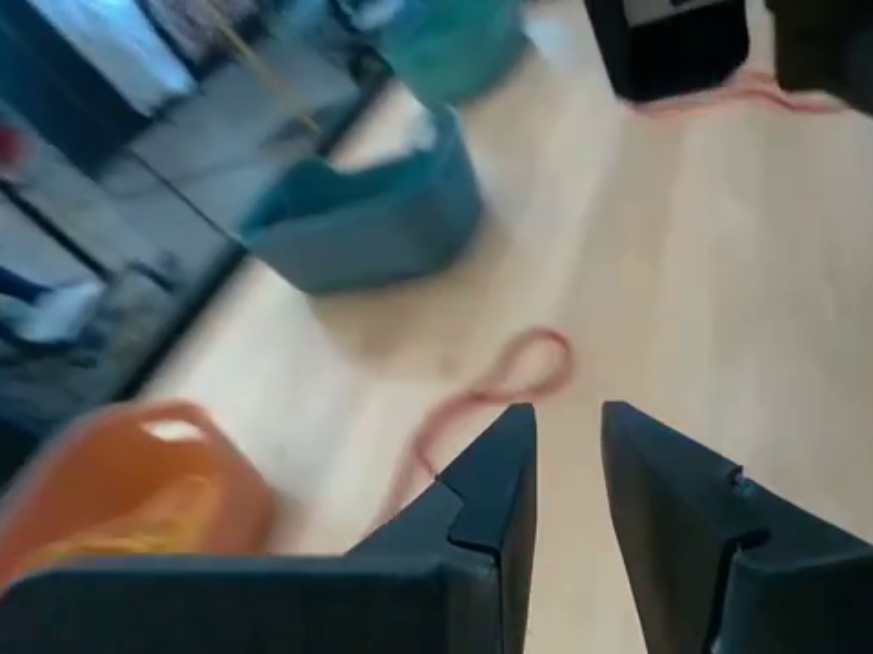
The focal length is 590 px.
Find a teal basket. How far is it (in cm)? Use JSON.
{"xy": [453, 42], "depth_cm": 49.0}
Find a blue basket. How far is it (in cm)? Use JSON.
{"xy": [368, 227], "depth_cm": 33.2}
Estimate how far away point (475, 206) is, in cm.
38.0
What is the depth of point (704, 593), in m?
0.062
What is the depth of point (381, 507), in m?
0.254
